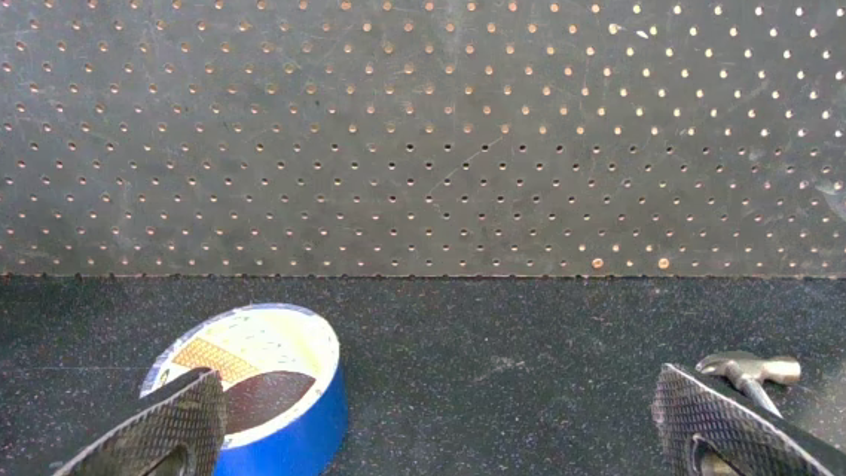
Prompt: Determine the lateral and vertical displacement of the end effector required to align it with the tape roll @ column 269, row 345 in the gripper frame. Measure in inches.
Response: Left 4.0in, then down 4.8in

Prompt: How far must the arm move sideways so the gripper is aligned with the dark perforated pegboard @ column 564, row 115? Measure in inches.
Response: Right 3.1in

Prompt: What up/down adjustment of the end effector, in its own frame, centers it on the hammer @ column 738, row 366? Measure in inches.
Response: Down 5.0in

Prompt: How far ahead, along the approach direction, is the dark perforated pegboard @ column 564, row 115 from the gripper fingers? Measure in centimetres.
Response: ~25.4cm

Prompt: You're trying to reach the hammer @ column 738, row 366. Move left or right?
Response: Right

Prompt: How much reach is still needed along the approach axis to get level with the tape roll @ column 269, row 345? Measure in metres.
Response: ~0.140m

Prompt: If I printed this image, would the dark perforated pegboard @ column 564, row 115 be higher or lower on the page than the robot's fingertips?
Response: Higher

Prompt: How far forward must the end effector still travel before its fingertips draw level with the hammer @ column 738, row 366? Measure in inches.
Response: ~5.2in

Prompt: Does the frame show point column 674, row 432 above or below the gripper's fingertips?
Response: Below

